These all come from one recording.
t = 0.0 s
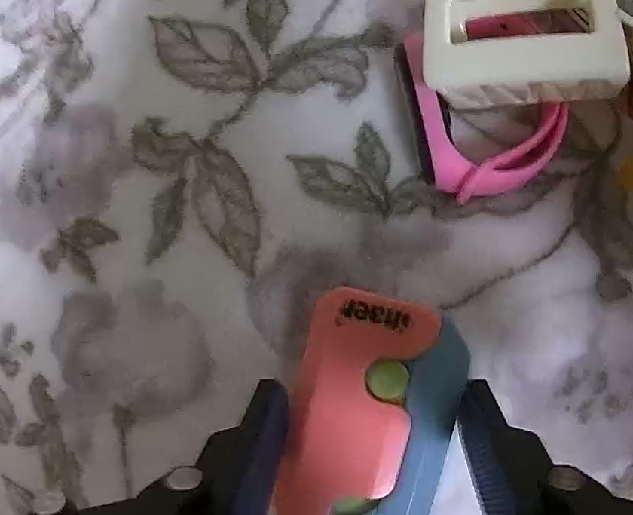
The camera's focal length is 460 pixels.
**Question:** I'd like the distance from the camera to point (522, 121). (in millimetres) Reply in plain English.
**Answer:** Maybe 129 millimetres.

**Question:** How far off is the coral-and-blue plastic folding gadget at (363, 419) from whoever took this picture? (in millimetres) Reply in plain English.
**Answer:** Close to 108 millimetres.

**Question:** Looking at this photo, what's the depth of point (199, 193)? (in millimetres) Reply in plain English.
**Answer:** Looks like 146 millimetres.

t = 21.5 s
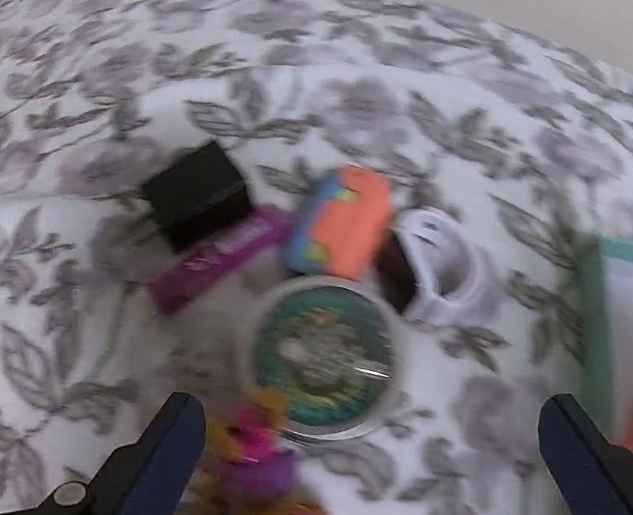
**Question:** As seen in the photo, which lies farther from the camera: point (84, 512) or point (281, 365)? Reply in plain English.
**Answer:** Point (281, 365) sits farther back.

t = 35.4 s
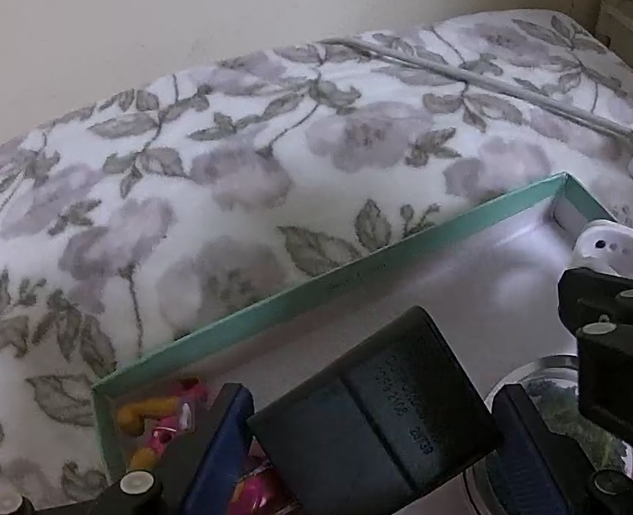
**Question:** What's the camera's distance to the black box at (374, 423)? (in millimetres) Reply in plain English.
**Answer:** 98 millimetres.

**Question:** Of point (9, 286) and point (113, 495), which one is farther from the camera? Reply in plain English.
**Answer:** I think point (9, 286).

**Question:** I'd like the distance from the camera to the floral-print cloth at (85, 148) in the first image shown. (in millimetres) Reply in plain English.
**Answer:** Close to 159 millimetres.

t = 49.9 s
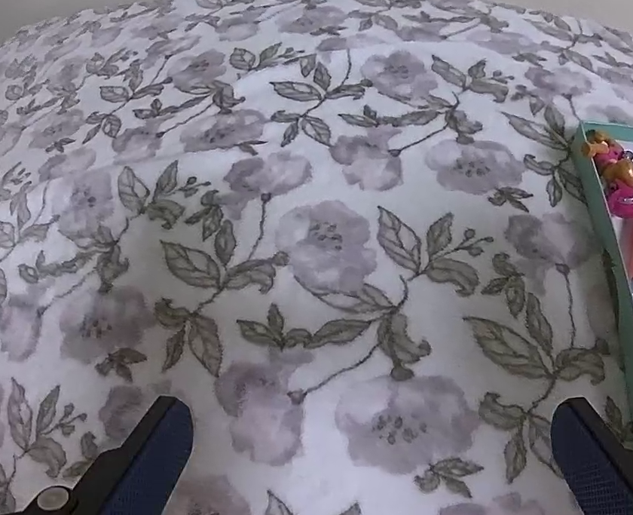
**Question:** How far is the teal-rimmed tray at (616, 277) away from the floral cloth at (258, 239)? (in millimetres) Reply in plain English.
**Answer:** About 240 millimetres.

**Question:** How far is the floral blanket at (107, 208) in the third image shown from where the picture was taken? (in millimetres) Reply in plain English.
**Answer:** About 253 millimetres from the camera.

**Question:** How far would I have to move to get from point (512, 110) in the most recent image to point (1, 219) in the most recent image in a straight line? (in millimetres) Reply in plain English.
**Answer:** ~482 millimetres

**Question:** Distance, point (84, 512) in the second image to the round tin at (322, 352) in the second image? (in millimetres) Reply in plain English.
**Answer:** Close to 127 millimetres.

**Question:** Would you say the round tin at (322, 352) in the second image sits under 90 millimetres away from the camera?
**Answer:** no

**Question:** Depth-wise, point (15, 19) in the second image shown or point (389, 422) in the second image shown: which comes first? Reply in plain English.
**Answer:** Point (389, 422) in the second image shown.

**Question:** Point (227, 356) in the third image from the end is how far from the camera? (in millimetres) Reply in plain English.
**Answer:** That's 212 millimetres.

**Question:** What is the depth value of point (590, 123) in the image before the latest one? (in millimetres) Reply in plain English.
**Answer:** 261 millimetres from the camera.

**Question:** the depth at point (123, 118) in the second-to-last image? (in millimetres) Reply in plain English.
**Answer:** About 304 millimetres from the camera.

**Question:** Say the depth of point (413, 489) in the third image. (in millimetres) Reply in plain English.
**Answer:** Estimated at 94 millimetres.

